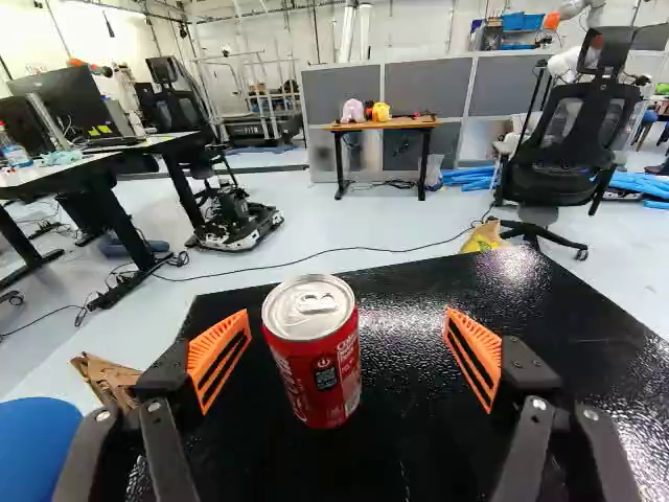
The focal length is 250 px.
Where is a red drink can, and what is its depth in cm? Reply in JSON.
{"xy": [316, 361], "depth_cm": 14.0}
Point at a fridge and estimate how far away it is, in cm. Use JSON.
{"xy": [418, 419], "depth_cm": 18.6}
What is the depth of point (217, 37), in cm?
556.4
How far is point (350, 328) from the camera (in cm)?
14.4
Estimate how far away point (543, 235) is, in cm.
163.5
